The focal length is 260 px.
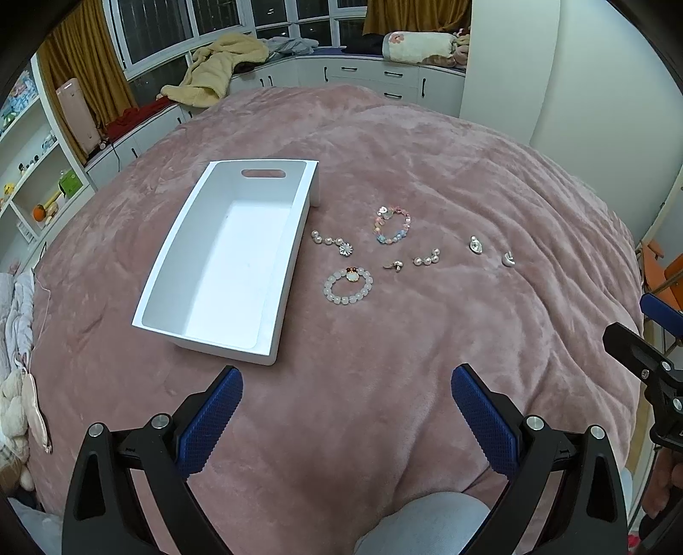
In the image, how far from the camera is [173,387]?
0.302 metres

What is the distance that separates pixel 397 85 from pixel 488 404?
6.215 ft

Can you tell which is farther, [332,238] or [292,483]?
[332,238]

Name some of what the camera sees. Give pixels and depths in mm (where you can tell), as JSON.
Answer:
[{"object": "pale bead bracelet", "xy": [348, 285]}, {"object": "empty white bin", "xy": [226, 256], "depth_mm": 398}, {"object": "small charm", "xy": [394, 266], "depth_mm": 379}, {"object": "pastel bead bracelet", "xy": [393, 225]}, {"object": "flower charm", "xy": [345, 249], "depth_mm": 395}]

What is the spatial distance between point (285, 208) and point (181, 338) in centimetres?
29.0

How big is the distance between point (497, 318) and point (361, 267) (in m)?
0.209

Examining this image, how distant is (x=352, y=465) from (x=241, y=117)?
1.027m

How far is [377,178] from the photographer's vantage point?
0.476 m

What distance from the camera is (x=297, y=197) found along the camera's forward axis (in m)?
0.324

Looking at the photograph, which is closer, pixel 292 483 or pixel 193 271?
pixel 292 483

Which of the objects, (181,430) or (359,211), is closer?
(181,430)

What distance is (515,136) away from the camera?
883 mm

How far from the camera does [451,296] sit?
340 mm

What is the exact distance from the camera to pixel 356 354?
315 millimetres

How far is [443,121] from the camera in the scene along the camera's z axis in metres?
0.622

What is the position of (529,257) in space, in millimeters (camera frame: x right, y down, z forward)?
(315, -64, 364)

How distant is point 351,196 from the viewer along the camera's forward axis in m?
0.452

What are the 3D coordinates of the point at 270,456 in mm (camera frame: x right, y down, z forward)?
(-89, 194, 263)
